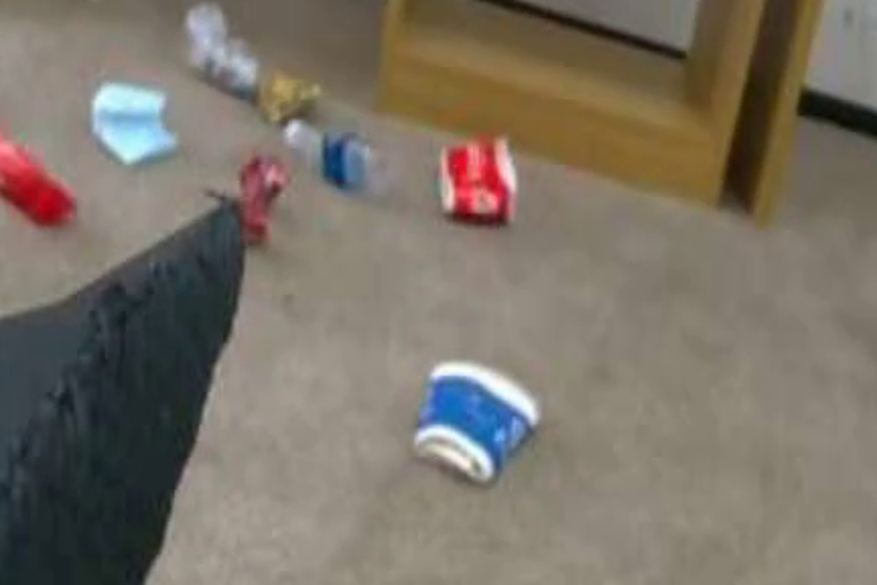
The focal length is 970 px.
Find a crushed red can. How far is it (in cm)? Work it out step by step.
Position in the image: (474, 171)
Opposite edges: (439, 180), (516, 180)
Apparent size = 516 - 439 = 77 px
Physical size: about 10.9 cm
Distance = focal length * physical size / apparent size = 970 * 10.9 / 77 = 137.3 cm
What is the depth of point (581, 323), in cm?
121.3
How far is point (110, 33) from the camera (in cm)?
154.2
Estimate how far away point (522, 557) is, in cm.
86.3
